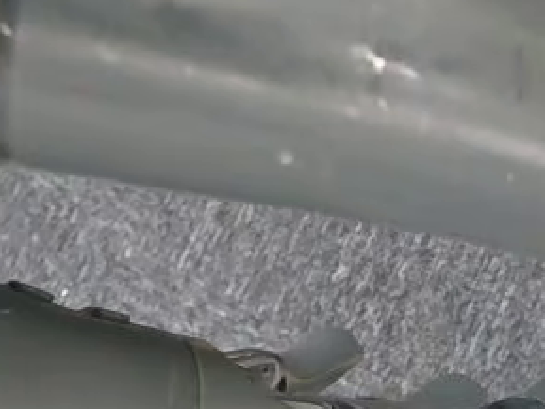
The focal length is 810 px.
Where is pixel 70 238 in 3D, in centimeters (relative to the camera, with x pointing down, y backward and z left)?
(3.8, -100.0, 22.3)

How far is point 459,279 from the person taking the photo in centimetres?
79.2

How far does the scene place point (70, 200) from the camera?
3.300ft

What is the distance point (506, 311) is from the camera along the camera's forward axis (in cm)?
76.7

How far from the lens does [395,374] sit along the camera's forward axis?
2.662ft

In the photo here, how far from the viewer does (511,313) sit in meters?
0.76

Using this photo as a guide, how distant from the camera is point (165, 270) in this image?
0.94 metres

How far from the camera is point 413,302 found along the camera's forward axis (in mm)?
811

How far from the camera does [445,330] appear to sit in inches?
31.19

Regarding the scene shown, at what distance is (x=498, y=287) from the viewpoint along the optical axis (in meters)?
0.77
